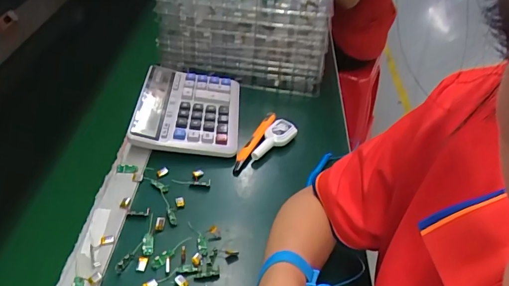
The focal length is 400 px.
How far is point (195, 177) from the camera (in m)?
0.56
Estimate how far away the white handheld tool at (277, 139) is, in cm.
61.5
